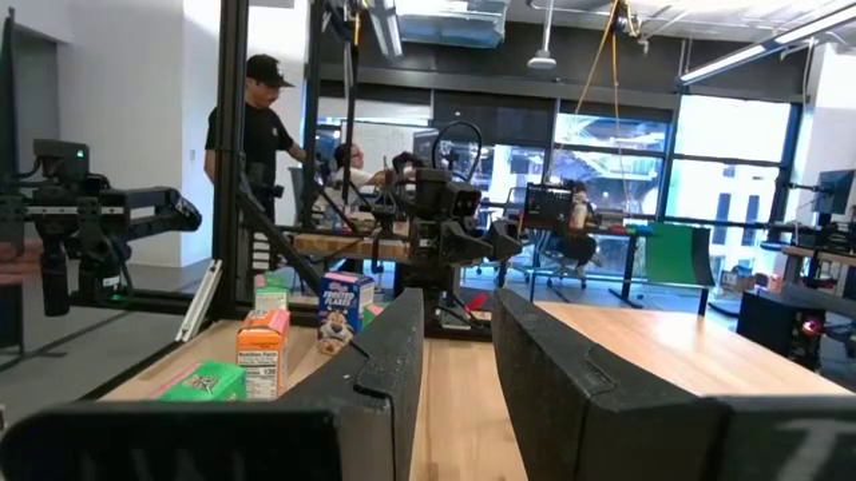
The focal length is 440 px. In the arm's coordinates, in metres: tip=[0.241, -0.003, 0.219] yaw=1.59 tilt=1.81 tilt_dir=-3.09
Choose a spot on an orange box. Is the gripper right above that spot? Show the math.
Orange box: pixel (262, 334)
Where the gripper would land: below the picture
Gap right in the picture ≈ -0.155 m
Gap up in the picture ≈ 0.292 m
Picture right, in the arm's axes = (cos(yaw), sin(yaw)) = (cos(1.59), sin(1.59)) = (-0.019, 1.000)
Picture up, in the arm's axes = (-sin(yaw), cos(yaw)) = (-1.000, -0.019)
Move = gap right × picture right + gap up × picture up = -0.155 × (-0.019, 1.000) + 0.292 × (-1.000, -0.019) = (-0.289, -0.161) m
Goal = tip + move = (0.241, -0.003) + (-0.289, -0.161) = (-0.048, -0.164) m
Length of the move = √((-0.289)² + (-0.161)²) = 0.331 m
Lined up (within 0.02 m)? 0.331 ≥ 0.02, so no
